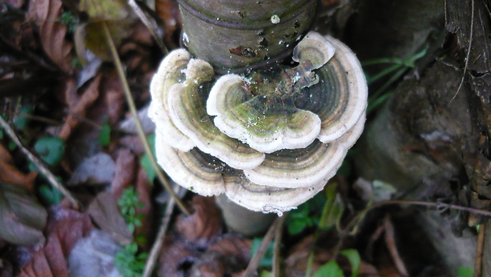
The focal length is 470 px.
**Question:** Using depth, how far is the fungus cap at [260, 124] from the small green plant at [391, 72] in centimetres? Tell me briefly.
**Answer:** Approximately 14.8 centimetres.

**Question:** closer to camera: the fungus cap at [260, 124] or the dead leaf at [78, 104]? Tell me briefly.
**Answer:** The fungus cap.

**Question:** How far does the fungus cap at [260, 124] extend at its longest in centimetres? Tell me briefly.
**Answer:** I'd say 9.3 centimetres.

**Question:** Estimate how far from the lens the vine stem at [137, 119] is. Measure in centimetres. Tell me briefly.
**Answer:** 32.3 centimetres, roughly.

